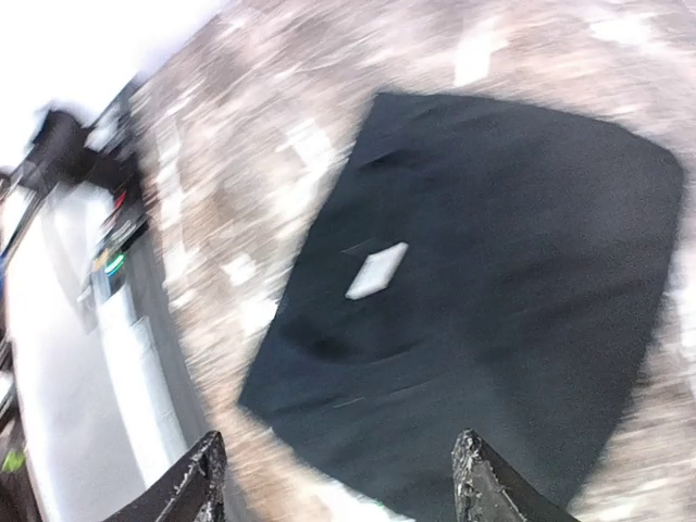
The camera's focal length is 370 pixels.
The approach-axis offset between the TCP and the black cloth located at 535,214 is 0.143 m.
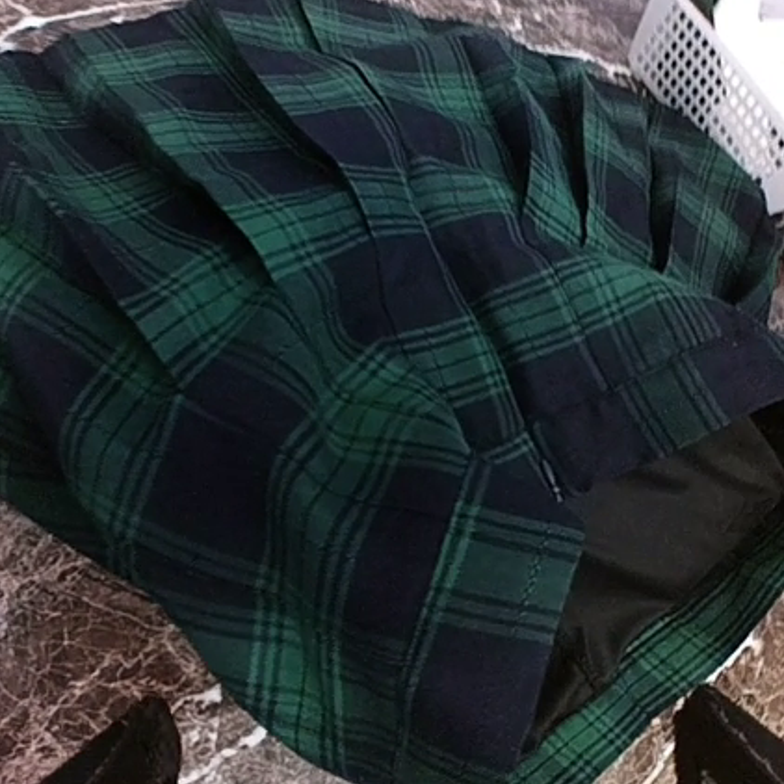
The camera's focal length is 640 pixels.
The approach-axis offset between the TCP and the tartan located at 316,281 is 0.180 m.
